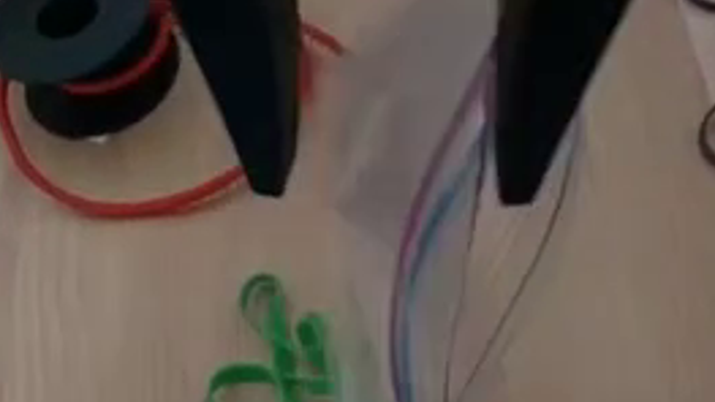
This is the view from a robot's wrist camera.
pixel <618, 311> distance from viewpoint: 275 millimeters
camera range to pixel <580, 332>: 274 millimeters
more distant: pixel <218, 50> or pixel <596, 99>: pixel <596, 99>
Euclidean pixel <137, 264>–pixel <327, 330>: 78 millimeters
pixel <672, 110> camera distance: 313 millimeters
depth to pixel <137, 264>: 319 millimeters
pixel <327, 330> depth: 290 millimeters
